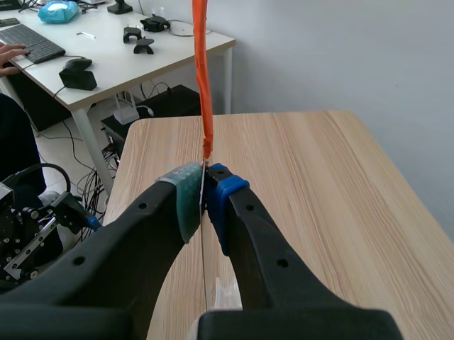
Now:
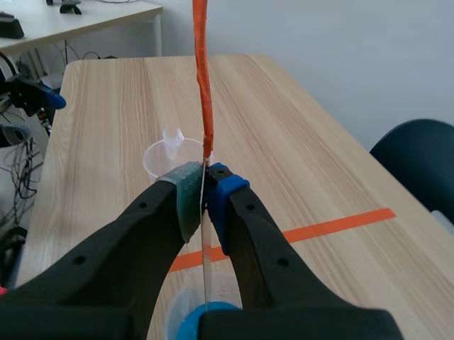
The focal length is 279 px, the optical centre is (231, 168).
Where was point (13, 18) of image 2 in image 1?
[88, 68]
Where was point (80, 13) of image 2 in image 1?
[152, 52]
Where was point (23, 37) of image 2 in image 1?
[95, 88]
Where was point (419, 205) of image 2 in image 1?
out of view
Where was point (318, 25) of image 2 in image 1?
[423, 74]
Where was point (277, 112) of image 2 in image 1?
[365, 215]
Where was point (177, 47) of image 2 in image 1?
[248, 81]
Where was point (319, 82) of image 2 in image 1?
[416, 139]
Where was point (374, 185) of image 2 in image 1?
out of view
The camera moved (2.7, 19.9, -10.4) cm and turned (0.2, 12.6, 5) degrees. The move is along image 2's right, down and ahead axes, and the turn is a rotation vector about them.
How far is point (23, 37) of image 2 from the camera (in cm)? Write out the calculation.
In image 1: (95, 88)
Lens distortion: too large to triangulate
Depth by eye ≈ 83.0 cm
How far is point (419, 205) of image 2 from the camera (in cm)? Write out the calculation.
In image 1: out of view, so can't triangulate
Depth by eye ≈ 46.2 cm
